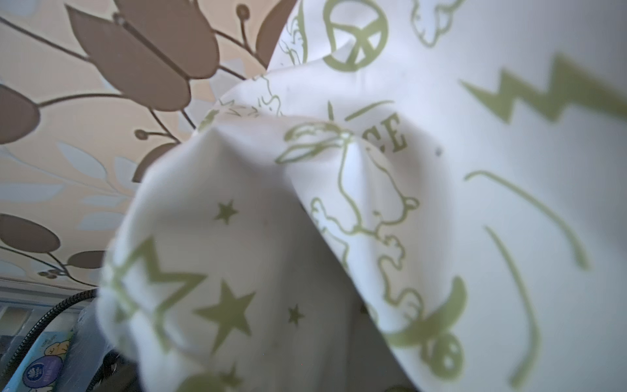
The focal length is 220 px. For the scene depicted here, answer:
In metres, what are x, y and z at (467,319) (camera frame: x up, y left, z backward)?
(-0.035, -0.043, -0.064)

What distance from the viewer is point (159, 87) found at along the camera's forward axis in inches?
12.68

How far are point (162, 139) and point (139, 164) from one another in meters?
0.065

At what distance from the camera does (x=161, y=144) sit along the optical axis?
1.232 ft

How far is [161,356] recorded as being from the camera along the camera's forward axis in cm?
5.9

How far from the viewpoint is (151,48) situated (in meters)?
0.292

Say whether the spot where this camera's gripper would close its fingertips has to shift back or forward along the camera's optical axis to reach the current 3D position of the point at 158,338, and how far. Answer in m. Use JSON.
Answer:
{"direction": "back", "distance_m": 0.034}

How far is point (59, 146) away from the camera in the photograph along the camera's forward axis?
330mm

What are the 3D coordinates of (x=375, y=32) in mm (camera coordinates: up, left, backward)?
(54, -20, -80)

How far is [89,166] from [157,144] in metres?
0.111

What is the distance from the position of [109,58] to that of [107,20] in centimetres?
4.1

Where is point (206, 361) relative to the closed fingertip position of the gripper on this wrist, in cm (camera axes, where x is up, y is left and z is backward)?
(0.5, 3.1, 3.1)

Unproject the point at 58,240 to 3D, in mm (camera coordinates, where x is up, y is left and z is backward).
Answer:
(-93, 519, -437)

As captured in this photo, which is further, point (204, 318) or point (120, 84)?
point (120, 84)

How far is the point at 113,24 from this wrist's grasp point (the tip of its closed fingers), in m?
0.386

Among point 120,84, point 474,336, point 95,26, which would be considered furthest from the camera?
point 120,84

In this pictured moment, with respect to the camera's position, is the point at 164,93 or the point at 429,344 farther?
the point at 164,93

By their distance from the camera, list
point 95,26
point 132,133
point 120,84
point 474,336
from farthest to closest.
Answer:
point 132,133 > point 120,84 > point 95,26 > point 474,336

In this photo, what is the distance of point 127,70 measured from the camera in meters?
0.299

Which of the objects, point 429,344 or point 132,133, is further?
point 132,133

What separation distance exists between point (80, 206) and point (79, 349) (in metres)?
0.274

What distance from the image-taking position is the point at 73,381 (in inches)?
15.60

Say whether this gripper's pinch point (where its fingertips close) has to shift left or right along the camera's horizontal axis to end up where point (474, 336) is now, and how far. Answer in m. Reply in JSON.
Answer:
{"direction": "right", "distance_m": 0.045}

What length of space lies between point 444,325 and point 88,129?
480 mm

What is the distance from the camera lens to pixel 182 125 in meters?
0.366

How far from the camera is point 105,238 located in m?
0.466

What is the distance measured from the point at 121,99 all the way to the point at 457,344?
0.444 metres
